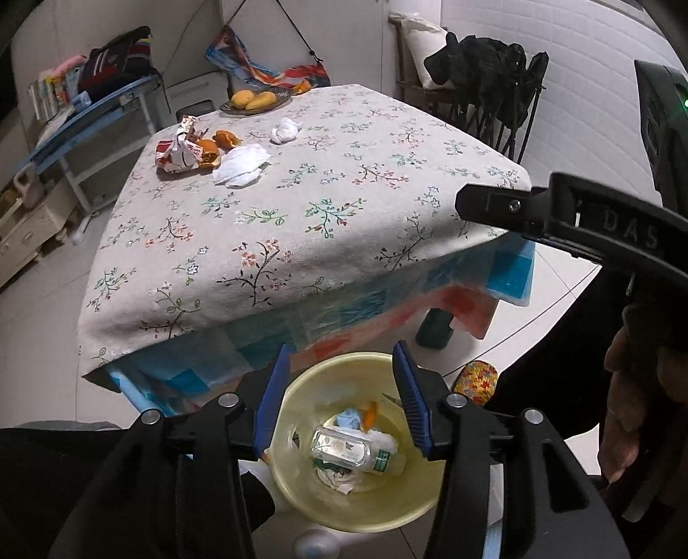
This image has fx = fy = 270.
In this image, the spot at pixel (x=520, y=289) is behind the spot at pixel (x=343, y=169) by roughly 0.053 meters.
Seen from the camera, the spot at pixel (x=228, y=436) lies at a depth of 0.060 meters.
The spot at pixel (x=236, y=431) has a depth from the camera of 0.063 meters.
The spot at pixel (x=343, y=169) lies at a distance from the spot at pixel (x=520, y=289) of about 0.269 meters.
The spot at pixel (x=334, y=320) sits 0.279 meters from the camera.
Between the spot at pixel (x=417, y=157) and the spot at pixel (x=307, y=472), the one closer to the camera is the spot at pixel (x=417, y=157).
